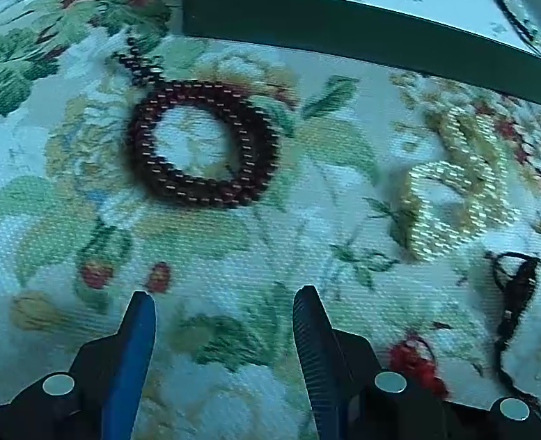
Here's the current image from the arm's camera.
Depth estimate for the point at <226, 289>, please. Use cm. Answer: About 15.0 centimeters.
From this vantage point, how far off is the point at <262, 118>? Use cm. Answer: It's about 17.8 centimeters away.
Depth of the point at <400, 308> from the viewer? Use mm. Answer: 158 millimeters, roughly.
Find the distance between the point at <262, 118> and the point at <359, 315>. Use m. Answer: About 0.090 meters apart.
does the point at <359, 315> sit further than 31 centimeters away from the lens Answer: no
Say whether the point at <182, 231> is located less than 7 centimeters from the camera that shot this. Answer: no
